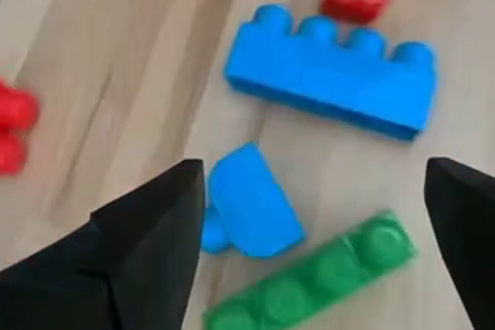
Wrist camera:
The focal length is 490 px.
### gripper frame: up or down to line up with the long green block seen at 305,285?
For pointing at the long green block seen at 305,285, the required vertical shift in the tool frame is down.

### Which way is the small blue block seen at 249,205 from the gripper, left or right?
It's left for the small blue block seen at 249,205.

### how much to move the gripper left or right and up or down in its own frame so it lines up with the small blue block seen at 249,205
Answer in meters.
Aligning the claw with the small blue block seen at 249,205 in the tool frame takes 0.024 m left and 0.104 m down.

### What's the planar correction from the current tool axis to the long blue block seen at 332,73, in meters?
The alignment correction needed for the long blue block seen at 332,73 in the gripper frame is 0.026 m right and 0.038 m down.

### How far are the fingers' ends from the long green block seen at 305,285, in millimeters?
The gap is 175 mm.

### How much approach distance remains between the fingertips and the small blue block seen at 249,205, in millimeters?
Estimated 146 mm.

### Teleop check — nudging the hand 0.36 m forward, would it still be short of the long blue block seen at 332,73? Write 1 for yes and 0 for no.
0

